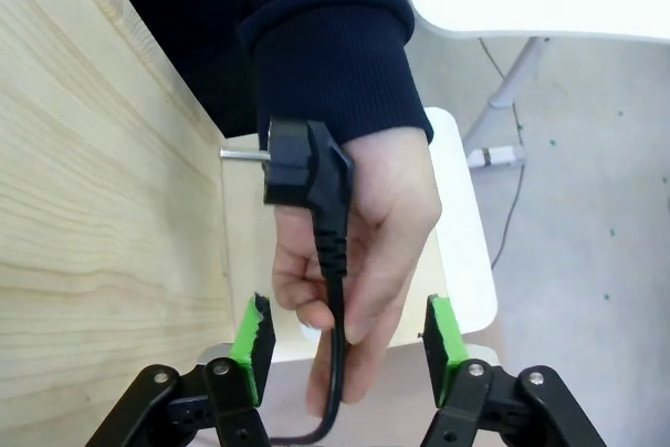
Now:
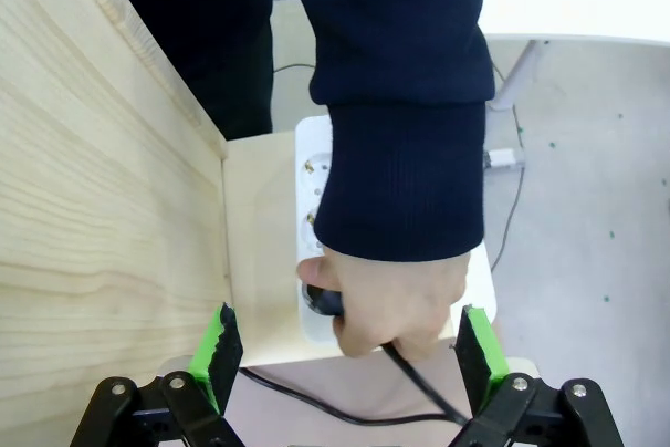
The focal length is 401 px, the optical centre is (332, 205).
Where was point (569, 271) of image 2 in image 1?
[570, 269]
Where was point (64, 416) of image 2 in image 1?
[63, 417]
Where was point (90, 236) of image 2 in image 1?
[88, 235]
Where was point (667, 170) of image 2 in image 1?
[667, 168]
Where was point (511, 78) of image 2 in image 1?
[511, 75]
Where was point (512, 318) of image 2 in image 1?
[512, 315]
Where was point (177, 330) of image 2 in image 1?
[176, 329]
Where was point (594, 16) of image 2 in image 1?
[594, 13]
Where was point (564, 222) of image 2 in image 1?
[564, 220]
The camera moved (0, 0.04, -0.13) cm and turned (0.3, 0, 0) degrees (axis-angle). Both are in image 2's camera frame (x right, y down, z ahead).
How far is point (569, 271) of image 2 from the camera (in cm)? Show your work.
Match in image 1: (570, 269)
Lens distortion: too large to triangulate
Estimated depth ≈ 122.3 cm
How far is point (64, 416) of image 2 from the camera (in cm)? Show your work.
Match in image 1: (63, 417)
Lens distortion: too large to triangulate
Estimated depth ≈ 9.5 cm
